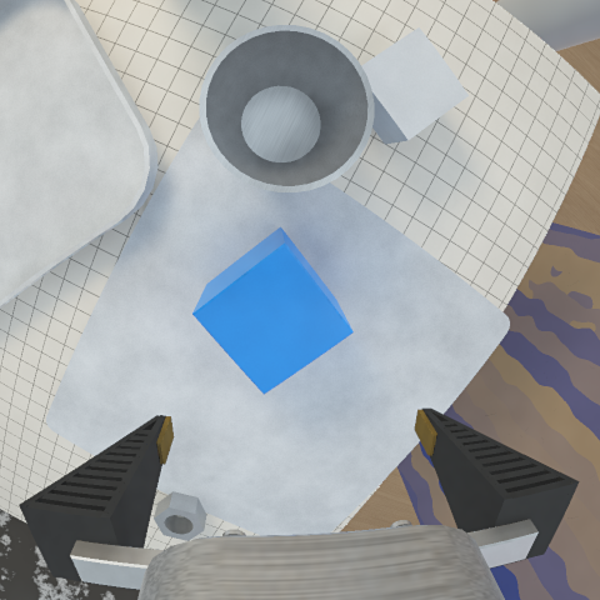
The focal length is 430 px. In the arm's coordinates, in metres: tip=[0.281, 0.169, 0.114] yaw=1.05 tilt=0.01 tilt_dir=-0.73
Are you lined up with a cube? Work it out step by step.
Cube: at (271, 313)
Going straight down, the gripper lands at: (285, 332)
Gap right in the image ≈ -0.007 m
Gap up in the image ≈ 0.011 m
Image right, in the arm's axes = (cos(yaw), sin(yaw)) = (cos(1.05), sin(1.05)) = (0.498, 0.867)
Image up, in the arm's axes = (-sin(yaw), cos(yaw)) = (-0.867, 0.498)
Move = gap right × image right + gap up × image up = -0.007 × (0.498, 0.867) + 0.011 × (-0.867, 0.498) = (-0.013, -0.001) m
New position = tip + move = (0.281, 0.169) + (-0.013, -0.001) = (0.268, 0.168) m
Distance to move = √((-0.013)² + (-0.001)²) = 0.013 m
Lined up (within 0.02 m)? 0.013 < 0.02, so yes
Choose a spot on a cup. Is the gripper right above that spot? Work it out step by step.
Cup: at (286, 109)
Going straight down, the gripper lands at: (285, 332)
Gap right in the image ≈ 0.005 m
Gap up in the image ≈ 0.123 m
Image right, in the arm's axes = (cos(yaw), sin(yaw)) = (cos(1.05), sin(1.05)) = (0.498, 0.867)
Image up, in the arm's axes = (-sin(yaw), cos(yaw)) = (-0.867, 0.498)
Move = gap right × image right + gap up × image up = 0.005 × (0.498, 0.867) + 0.123 × (-0.867, 0.498) = (-0.104, 0.066) m
New position = tip + move = (0.281, 0.169) + (-0.104, 0.066) = (0.177, 0.235) m
Distance to move = √((-0.104)² + 0.066²) = 0.123 m
Lined up (within 0.02 m)? 0.123 ≥ 0.02, so no
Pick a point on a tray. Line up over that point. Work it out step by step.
Tray: at (3, 183)
Going straight down, the gripper lands at: (285, 332)
Gap right in the image ≈ -0.196 m
Gap up in the image ≈ 0.090 m
Image right, in the arm's axes = (cos(yaw), sin(yaw)) = (cos(1.05), sin(1.05)) = (0.498, 0.867)
Image up, in the arm's axes = (-sin(yaw), cos(yaw)) = (-0.867, 0.498)
Move = gap right × image right + gap up × image up = -0.196 × (0.498, 0.867) + 0.090 × (-0.867, 0.498) = (-0.176, -0.125) m
New position = tip + move = (0.281, 0.169) + (-0.176, -0.125) = (0.105, 0.044) m
Distance to move = √((-0.176)² + (-0.125)²) = 0.216 m
Already lined up (within 0.02 m)? 0.216 ≥ 0.02, so no
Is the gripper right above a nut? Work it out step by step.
Nut: at (178, 523)
Going straight down, the gripper lands at: (285, 332)
Gap right in the image ≈ -0.091 m
Gap up in the image ≈ -0.205 m
Image right, in the arm's axes = (cos(yaw), sin(yaw)) = (cos(1.05), sin(1.05)) = (0.498, 0.867)
Image up, in the arm's axes = (-sin(yaw), cos(yaw)) = (-0.867, 0.498)
Move = gap right × image right + gap up × image up = -0.091 × (0.498, 0.867) + (-0.205) × (-0.867, 0.498) = (0.132, -0.181) m
New position = tip + move = (0.281, 0.169) + (0.132, -0.181) = (0.413, -0.012) m
Distance to move = √(0.132² + (-0.181)²) = 0.224 m
Lined up (within 0.02 m)? 0.224 ≥ 0.02, so no
